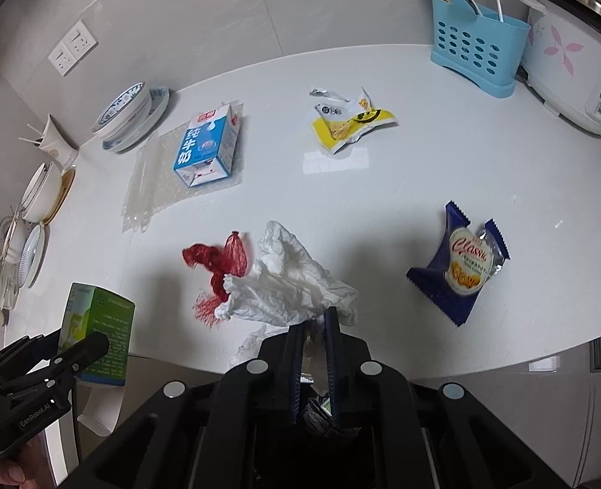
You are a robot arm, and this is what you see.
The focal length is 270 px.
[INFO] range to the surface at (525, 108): 0.26 m
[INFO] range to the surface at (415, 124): 0.29 m
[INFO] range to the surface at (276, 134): 0.34 m
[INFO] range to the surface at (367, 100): 0.30 m
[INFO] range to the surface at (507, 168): 0.23 m
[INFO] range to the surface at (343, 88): 0.35 m
